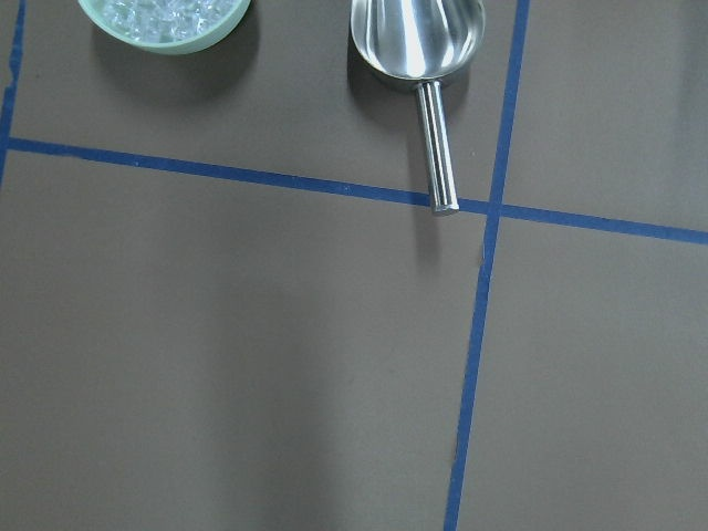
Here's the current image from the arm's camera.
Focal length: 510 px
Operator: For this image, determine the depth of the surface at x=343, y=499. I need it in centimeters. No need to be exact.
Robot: 40
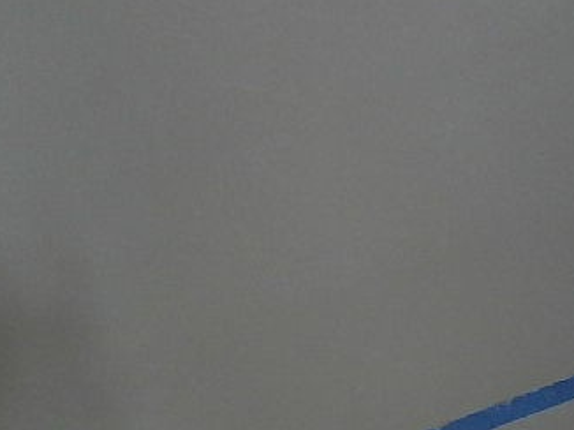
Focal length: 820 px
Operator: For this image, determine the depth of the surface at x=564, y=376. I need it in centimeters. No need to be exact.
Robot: 35
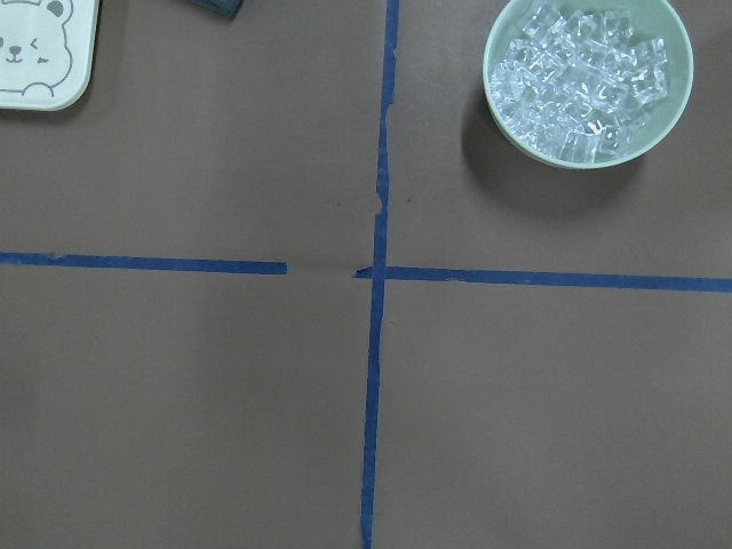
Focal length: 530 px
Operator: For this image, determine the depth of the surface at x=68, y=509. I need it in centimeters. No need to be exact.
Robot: 42
